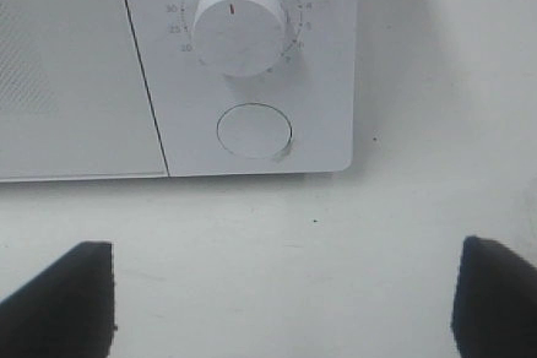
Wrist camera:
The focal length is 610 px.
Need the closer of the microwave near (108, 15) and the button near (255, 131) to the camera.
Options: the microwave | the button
the microwave
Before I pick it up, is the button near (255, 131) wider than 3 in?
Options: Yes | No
No
